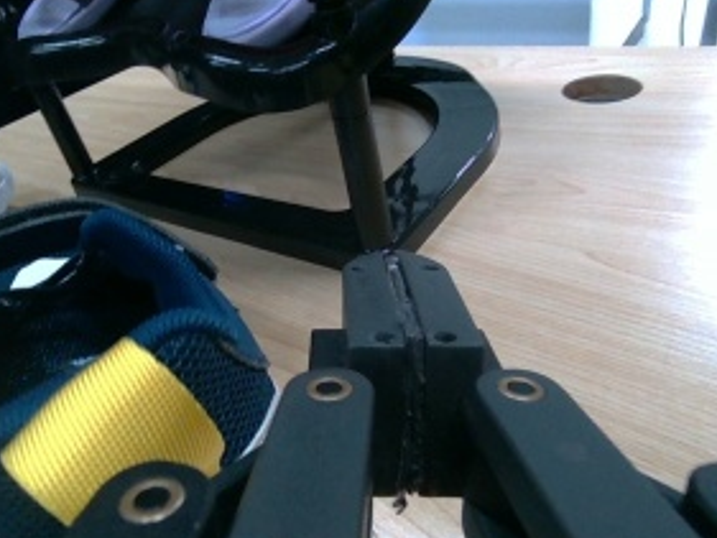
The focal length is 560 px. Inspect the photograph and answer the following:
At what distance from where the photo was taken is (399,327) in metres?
0.081

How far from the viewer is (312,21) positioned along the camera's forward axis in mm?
202

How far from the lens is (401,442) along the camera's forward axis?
3.04 inches

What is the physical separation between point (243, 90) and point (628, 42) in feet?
7.129

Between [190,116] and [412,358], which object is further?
[190,116]

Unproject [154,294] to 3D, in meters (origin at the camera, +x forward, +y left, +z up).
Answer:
(0.135, 0.050, -0.006)

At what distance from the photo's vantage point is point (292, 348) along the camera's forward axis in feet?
0.758

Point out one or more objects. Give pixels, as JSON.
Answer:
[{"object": "navy shoe", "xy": [77, 383]}]

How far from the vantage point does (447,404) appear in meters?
0.076

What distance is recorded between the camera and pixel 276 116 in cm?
44.5

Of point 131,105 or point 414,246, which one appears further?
point 131,105

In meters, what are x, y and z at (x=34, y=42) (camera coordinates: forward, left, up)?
(0.293, 0.176, 0.123)

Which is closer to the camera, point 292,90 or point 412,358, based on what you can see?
point 412,358

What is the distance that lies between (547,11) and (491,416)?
175.4 centimetres

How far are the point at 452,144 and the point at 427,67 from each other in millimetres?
127

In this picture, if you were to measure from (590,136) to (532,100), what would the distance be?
0.220 feet

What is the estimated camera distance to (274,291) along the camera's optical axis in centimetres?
26.4

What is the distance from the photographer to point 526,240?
26.1cm
